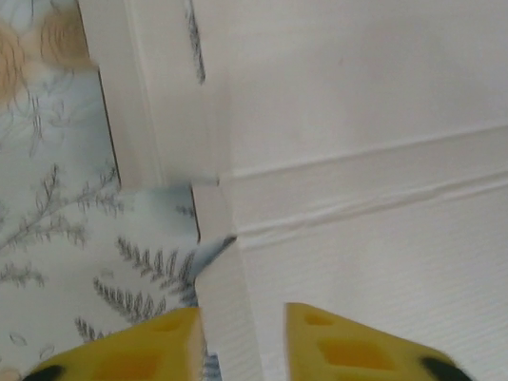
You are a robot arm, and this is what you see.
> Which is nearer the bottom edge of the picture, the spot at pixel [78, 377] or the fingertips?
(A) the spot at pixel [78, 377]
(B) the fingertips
(A) the spot at pixel [78, 377]
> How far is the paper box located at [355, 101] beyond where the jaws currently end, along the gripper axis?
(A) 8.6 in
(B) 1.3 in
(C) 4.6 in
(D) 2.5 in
(C) 4.6 in
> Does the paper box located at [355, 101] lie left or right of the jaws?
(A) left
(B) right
(B) right
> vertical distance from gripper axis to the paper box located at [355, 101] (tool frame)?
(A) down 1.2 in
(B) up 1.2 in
(B) up 1.2 in
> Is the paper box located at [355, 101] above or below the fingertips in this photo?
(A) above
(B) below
(A) above
